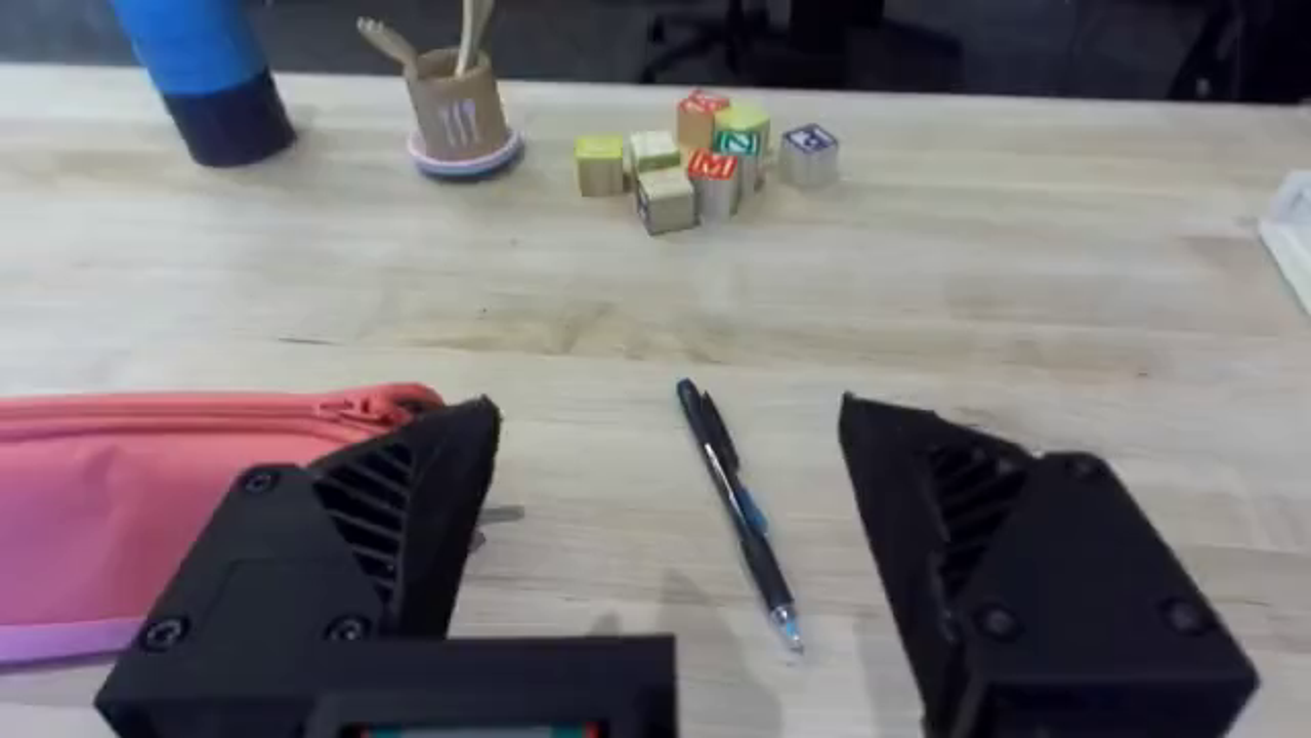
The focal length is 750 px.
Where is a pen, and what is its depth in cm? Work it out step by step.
Location: (732, 503)
Opposite edges: (688, 379), (801, 652)
Size in the image = sqrt((801 - 688)^2 + (652 - 379)^2) = 295 px
Real size ≈ 14.1 cm
Distance = focal length * real size / size in the image = 750 * 14.1 / 295 = 35.8 cm
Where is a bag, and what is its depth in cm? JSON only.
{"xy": [142, 493], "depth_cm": 26.2}
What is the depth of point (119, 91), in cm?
62.7
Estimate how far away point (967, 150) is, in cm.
54.8
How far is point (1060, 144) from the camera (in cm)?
55.3
